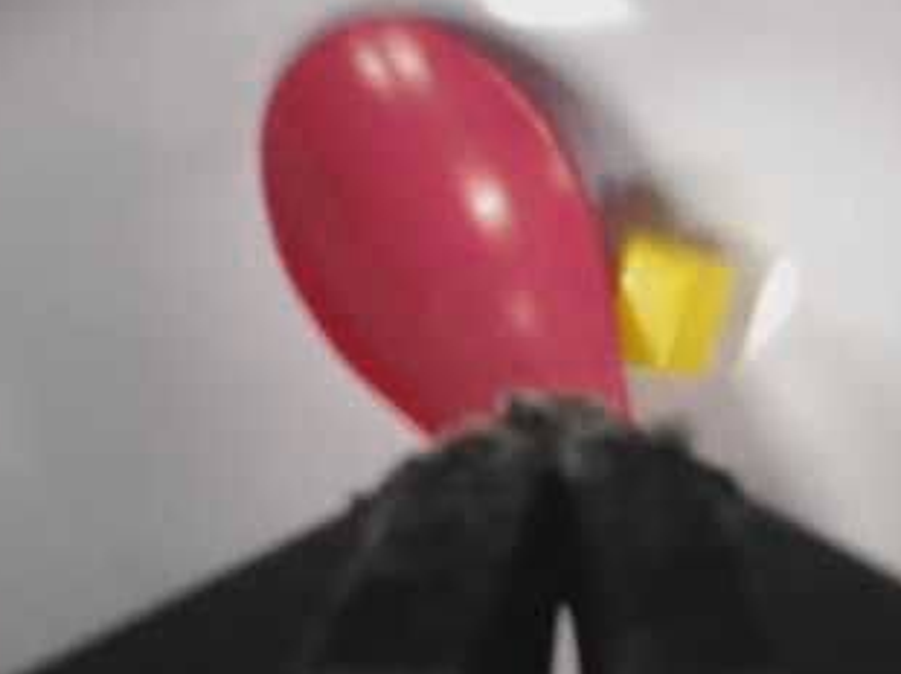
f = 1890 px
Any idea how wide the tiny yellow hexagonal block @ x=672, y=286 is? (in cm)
roughly 1.4 cm
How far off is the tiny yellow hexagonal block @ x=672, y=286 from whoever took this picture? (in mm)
roughly 238 mm
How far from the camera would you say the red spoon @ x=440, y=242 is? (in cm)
roughly 24.5 cm
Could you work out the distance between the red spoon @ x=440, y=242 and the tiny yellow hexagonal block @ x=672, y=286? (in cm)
roughly 3.1 cm
